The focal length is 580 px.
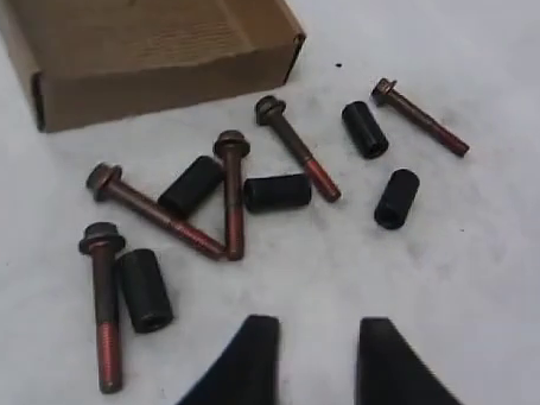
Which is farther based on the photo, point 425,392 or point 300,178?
point 300,178

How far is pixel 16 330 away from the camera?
254 millimetres

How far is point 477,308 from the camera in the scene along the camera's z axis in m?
0.308

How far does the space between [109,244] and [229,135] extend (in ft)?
0.290

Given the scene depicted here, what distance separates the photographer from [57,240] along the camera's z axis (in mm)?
281

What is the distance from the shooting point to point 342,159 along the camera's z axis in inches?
13.78

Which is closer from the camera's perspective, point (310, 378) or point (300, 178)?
point (310, 378)

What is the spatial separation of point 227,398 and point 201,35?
13.07 inches

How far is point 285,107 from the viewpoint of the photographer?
34.9 cm

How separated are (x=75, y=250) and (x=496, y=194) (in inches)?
9.77

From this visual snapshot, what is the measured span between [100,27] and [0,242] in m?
0.156

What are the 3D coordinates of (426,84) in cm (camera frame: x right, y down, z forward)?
(11.1, -8.4, 41.0)

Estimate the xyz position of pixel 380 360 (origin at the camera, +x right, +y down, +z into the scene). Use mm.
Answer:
(18, 26, 95)

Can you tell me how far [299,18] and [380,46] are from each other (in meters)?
0.062

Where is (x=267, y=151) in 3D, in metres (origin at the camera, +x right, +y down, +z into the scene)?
(-0.001, -0.030, 0.341)

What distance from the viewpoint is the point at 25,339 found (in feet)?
0.830

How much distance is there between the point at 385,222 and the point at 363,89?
0.365 ft

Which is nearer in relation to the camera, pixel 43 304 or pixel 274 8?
pixel 43 304

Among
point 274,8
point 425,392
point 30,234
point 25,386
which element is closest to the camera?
point 425,392

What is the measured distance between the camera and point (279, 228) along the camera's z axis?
311 mm

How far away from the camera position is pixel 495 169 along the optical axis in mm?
374

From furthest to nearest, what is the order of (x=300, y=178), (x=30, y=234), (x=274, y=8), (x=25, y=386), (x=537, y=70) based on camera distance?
(x=537, y=70) > (x=274, y=8) > (x=300, y=178) > (x=30, y=234) > (x=25, y=386)

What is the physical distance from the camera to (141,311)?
0.827ft
